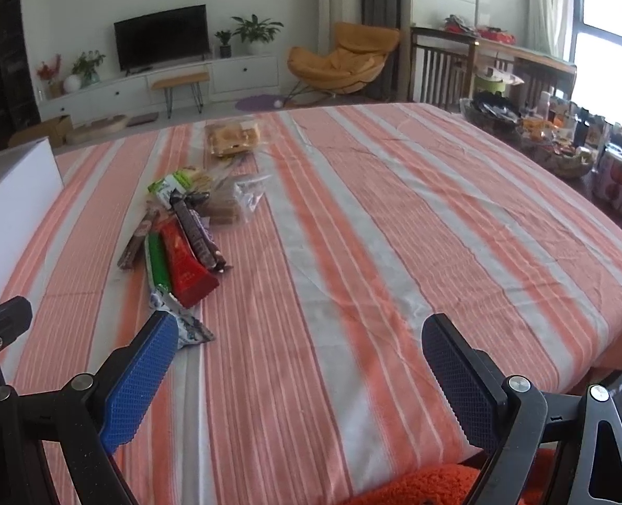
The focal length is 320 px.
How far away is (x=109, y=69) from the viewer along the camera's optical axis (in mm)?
2179

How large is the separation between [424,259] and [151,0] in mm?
3113

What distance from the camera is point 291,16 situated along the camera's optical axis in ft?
7.776

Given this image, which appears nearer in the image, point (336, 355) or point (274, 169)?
point (336, 355)

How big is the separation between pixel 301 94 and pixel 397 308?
8.131 ft

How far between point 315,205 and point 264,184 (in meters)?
0.083

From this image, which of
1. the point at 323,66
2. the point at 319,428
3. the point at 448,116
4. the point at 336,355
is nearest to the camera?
the point at 319,428

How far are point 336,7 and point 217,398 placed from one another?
2974 mm

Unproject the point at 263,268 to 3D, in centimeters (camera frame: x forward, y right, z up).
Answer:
(30.3, -4.4, -1.5)

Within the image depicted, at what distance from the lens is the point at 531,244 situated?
0.321 m

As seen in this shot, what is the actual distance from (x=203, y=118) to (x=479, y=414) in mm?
2583

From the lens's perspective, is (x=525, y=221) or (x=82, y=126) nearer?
(x=525, y=221)

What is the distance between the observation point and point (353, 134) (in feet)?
1.865

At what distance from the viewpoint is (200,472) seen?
160 millimetres

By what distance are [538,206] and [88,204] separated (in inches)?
26.18

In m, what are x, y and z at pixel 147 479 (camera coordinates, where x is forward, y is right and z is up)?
(0.149, -0.101, -0.150)

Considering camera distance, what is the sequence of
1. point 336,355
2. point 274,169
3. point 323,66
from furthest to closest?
point 323,66
point 274,169
point 336,355

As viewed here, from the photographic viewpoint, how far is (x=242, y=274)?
0.975ft

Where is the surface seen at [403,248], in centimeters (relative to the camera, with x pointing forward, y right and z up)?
(32.4, 9.6, 0.4)

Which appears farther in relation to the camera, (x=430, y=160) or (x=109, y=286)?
(x=430, y=160)

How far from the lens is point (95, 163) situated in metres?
0.506

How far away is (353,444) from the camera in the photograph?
17.9cm

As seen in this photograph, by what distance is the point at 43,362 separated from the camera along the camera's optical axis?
0.658 feet
